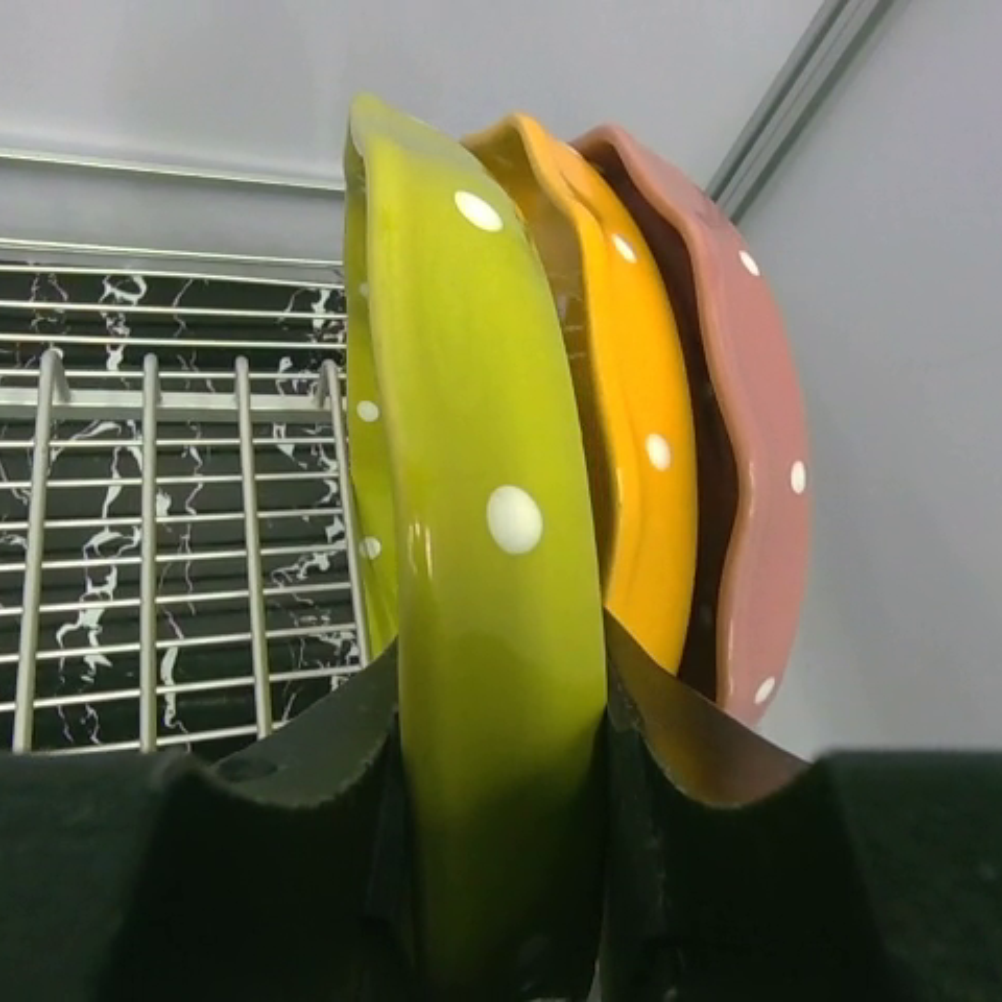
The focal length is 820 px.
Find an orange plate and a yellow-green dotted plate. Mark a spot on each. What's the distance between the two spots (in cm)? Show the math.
Orange plate: pixel (629, 374), depth: about 15.4 cm
Yellow-green dotted plate: pixel (462, 418), depth: about 9.3 cm
Gap in the image plane: about 3.1 cm
Depth gap = 15.4 - 9.3 = 6.1 cm
Total distance = sqrt(gap in the image plane^2 + depth gap^2) = sqrt(3.1^2 + 6.1^2) = 6.8 cm
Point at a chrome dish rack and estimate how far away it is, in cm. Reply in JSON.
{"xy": [105, 552], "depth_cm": 46.0}
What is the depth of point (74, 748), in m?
0.411
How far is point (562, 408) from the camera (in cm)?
9.9
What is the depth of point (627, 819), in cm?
7.8
